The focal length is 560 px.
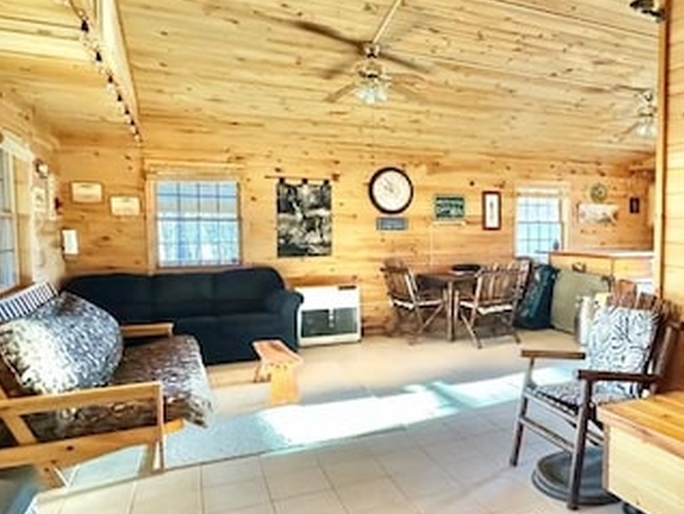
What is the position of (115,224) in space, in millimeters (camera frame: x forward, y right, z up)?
(6320, -2132, 318)

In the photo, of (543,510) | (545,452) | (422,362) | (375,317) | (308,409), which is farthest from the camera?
(375,317)

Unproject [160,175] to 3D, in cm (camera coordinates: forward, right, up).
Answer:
(636, -173, 83)

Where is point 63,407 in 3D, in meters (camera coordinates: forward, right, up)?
(3.06, -1.26, -0.72)

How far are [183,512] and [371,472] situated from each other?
867 millimetres

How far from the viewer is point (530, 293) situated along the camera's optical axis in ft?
21.3

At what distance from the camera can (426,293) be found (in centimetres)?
636

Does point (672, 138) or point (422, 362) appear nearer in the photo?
point (672, 138)

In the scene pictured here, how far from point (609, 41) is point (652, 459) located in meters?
3.73

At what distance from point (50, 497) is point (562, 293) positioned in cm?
508

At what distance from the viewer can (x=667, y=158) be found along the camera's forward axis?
2479mm

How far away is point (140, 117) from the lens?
6.05 meters

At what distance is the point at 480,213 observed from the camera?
7.03m

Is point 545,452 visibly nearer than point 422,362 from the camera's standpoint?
Yes

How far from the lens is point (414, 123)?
611 centimetres

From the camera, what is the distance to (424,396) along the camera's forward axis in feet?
13.6

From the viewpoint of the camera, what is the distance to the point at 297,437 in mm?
3516

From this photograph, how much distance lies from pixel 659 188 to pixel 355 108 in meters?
3.78

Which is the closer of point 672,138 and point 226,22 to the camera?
point 672,138

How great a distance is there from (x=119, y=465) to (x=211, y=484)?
637 millimetres

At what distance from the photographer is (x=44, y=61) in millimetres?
3445

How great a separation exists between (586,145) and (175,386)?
5.71 metres

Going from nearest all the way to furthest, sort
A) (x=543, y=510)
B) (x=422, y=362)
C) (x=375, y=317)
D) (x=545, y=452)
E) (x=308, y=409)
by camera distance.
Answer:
1. (x=543, y=510)
2. (x=545, y=452)
3. (x=308, y=409)
4. (x=422, y=362)
5. (x=375, y=317)
